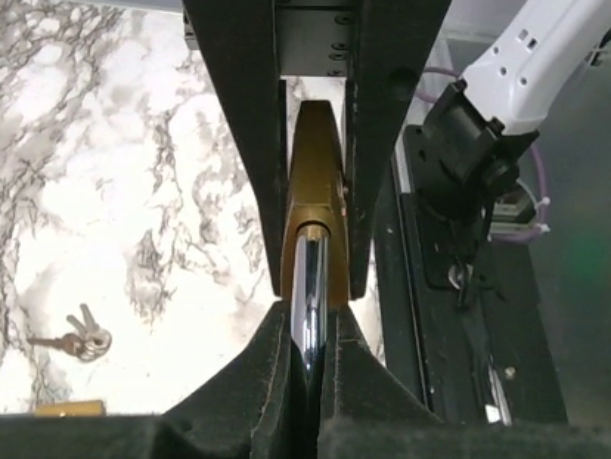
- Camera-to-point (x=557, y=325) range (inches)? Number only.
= 21.1
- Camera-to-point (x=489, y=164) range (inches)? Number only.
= 18.8
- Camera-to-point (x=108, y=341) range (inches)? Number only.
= 18.4
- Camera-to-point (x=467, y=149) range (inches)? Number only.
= 18.6
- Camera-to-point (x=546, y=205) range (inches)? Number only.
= 23.9
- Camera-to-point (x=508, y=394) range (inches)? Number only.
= 19.3
